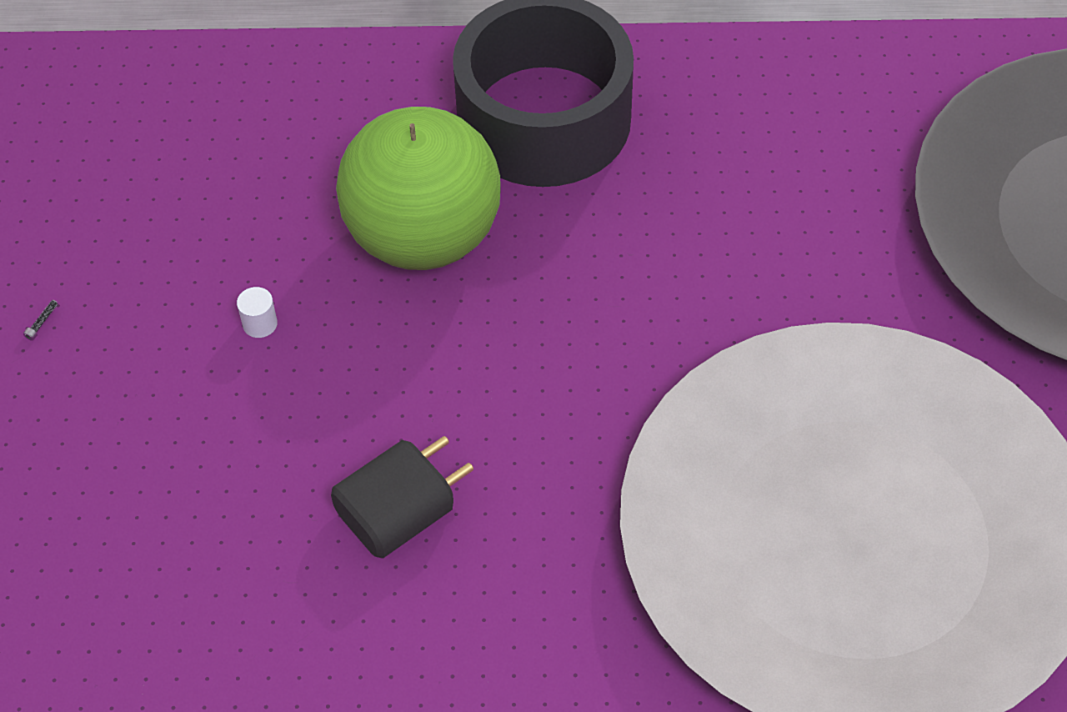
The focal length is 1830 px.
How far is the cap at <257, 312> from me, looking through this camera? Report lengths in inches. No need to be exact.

It's about 36 inches away.

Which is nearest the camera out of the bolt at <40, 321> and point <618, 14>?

The bolt at <40, 321>.

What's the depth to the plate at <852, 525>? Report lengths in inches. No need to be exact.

Roughly 33 inches from the viewpoint.

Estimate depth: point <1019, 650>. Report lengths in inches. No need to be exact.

32 inches, roughly.

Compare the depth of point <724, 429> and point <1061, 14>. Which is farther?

It would be point <1061, 14>.

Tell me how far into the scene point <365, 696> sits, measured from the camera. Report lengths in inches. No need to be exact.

That's 32 inches.

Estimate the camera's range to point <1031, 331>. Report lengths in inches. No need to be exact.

Point <1031, 331> sits about 35 inches away.

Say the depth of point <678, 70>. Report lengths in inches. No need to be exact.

Looks like 40 inches.

